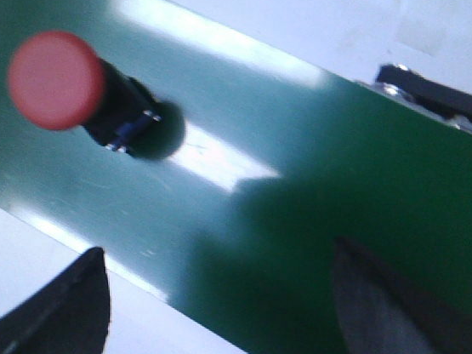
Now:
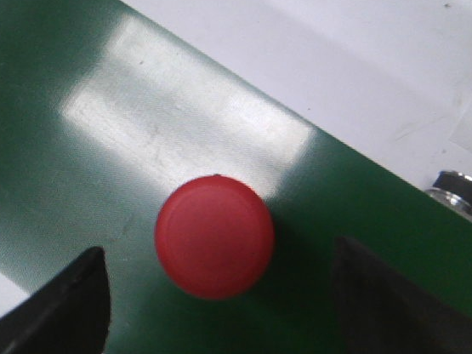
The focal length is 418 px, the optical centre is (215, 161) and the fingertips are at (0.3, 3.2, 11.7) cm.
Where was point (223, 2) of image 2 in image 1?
out of view
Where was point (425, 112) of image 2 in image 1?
[368, 16]
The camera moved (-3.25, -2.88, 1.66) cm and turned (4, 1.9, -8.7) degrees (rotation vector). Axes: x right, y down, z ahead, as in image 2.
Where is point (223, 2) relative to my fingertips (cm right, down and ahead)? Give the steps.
In image 1: out of view, so can't triangulate
Estimated depth ≈ 29.8 cm
Right of the camera ≈ 0.5 cm
Down from the camera ≈ -11.2 cm
Offset = (right, down, depth) - fingertips = (0.5, -11.2, 29.8) - (0.3, 3.2, 11.7) = (0.2, -14.4, 18.1) cm
Between the fingers? no
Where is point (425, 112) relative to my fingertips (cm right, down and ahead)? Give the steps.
In image 1: (368, 16)
Lens distortion: small
Corrected for the turn = (368, 16) rotated by (-4, -1.9, 8.7) degrees = (367, 72)
Disparity in x = 367 - 425 = -58 px
Pixels from centre = 367 - 215 = 152 px
Depth = (focal length · move right - pixels from centre · move ahead) / disparity = (418 · (-3.25) - 152 · 1.66) / (-58) = (-1358.5 - 252.32) / (-58) = -1610.82 / (-58) = 27.8 cm
Right of the camera ≈ 13.8 cm
Down from the camera ≈ -3.2 cm
Offset = (right, down, depth) - fingertips = (13.8, -3.2, 27.8) - (0.3, 3.2, 11.7) = (13.5, -6.4, 16.1) cm
Between the fingers? no
